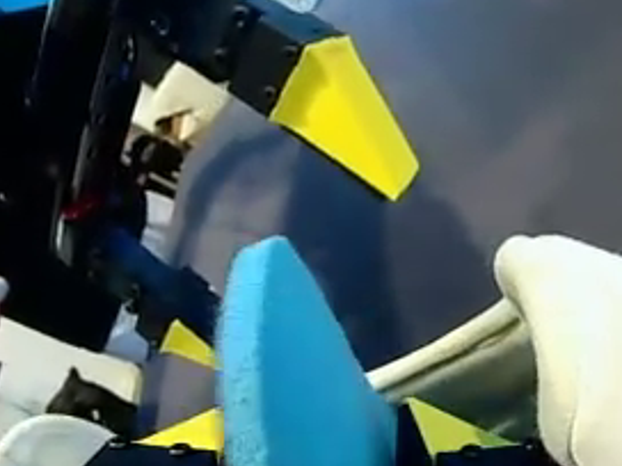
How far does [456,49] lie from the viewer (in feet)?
1.061

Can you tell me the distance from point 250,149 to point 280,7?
51.4 centimetres

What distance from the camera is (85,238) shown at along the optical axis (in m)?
0.172

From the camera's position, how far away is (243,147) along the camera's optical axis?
25.29 inches

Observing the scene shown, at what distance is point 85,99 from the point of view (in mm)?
140

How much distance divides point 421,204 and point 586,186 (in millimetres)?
109

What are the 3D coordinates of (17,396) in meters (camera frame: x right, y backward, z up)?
(-1.834, -2.473, -1.017)

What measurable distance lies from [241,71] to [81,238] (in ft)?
0.343

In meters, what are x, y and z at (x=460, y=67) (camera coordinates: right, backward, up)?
(0.103, -0.309, 0.115)

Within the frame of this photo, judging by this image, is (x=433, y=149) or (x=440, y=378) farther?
(x=433, y=149)

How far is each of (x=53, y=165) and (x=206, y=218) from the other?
1.571 feet

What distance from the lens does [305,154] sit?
45.8 centimetres

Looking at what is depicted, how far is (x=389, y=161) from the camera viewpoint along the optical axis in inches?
4.24

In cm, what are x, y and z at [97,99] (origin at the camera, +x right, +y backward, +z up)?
(-6.9, -14.0, 4.3)

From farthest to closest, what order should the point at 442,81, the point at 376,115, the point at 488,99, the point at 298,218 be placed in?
the point at 298,218, the point at 442,81, the point at 488,99, the point at 376,115

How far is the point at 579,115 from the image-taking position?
0.681 ft

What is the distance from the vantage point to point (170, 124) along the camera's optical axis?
4325mm

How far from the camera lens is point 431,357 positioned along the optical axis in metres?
0.123

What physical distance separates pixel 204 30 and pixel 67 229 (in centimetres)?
10.3

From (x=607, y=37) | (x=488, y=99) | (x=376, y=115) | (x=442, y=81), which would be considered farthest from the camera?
(x=442, y=81)

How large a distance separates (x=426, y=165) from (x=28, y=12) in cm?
24.1

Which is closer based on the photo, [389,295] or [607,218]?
[607,218]

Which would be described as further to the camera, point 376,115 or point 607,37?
point 607,37
